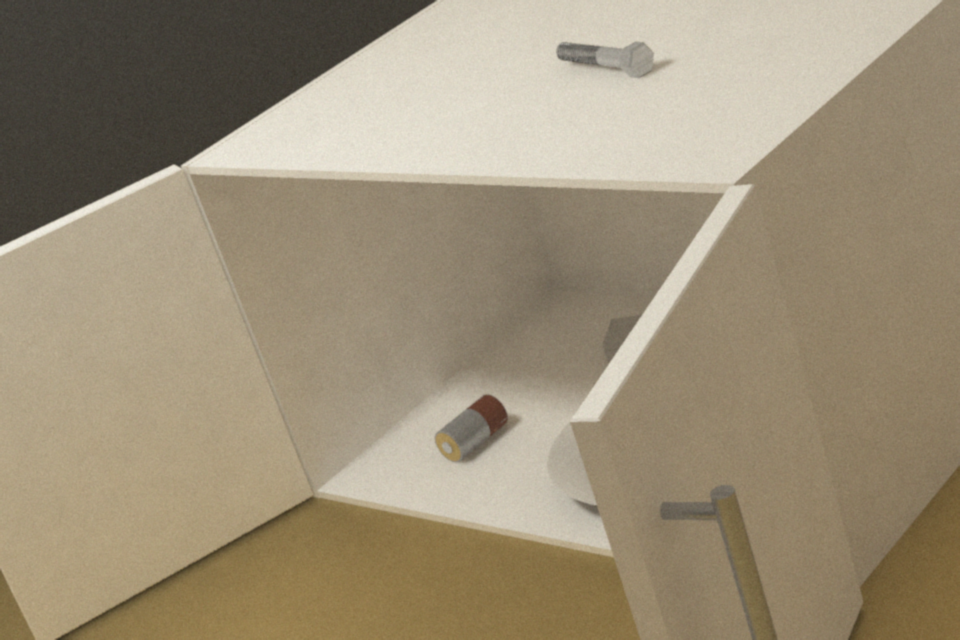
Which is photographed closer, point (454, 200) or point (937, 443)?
point (937, 443)

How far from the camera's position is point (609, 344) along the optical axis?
4.496ft

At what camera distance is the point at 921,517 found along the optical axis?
1104 millimetres

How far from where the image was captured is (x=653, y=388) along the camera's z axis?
0.820 m

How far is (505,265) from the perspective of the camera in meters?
1.472

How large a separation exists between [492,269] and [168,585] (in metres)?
0.356

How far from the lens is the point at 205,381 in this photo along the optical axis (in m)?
1.279

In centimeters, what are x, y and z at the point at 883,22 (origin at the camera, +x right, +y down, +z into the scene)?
(23.2, -17.1, 108.1)

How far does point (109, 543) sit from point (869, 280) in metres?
0.549

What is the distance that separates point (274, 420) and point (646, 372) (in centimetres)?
54.4

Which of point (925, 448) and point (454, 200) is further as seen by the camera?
point (454, 200)

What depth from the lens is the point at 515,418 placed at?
1.347m

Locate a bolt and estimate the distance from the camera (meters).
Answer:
(624, 59), 1.117 meters

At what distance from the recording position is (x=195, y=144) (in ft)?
6.015

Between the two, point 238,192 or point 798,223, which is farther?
point 238,192

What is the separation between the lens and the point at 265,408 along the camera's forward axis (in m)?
1.306

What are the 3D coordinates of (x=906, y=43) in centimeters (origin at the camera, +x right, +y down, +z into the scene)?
(24.0, -15.5, 105.6)

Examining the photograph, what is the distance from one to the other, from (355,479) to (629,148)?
16.19 inches
